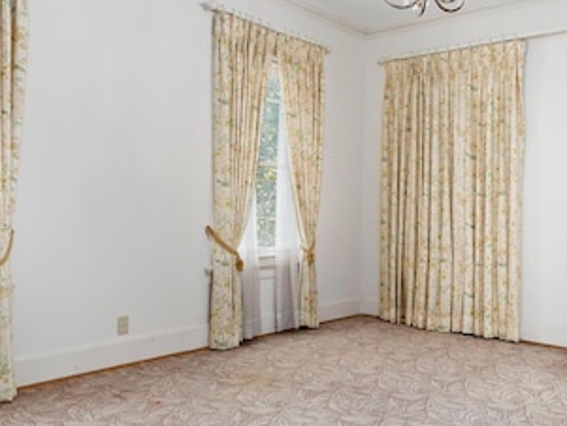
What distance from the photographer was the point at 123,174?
422 centimetres

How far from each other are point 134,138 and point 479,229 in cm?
305

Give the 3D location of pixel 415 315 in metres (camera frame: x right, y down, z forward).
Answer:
(1.30, 1.00, 5.65)

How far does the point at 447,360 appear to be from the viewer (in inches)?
173

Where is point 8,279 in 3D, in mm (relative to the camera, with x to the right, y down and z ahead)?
(-1555, 384, 3525)

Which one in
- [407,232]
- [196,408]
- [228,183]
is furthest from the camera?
[407,232]

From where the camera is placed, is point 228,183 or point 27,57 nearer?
point 27,57

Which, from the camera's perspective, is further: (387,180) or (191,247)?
(387,180)

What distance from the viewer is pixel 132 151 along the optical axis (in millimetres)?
4268

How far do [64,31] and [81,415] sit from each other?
2353 millimetres

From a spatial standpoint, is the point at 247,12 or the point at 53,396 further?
the point at 247,12

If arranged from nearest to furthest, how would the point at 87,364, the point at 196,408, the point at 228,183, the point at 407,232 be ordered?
the point at 196,408 → the point at 87,364 → the point at 228,183 → the point at 407,232

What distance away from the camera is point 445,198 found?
5.45 meters

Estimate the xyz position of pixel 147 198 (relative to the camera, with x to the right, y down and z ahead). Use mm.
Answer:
(-960, -99, 4361)

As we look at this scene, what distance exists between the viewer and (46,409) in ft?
11.0

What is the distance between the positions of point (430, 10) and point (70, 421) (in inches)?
176

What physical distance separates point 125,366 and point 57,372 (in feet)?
1.54

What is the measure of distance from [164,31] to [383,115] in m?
2.46

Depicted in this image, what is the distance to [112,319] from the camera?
4.18 m

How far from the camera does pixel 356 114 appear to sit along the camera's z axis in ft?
20.2

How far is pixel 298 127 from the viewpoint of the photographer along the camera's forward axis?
213 inches

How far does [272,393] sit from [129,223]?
5.14 ft
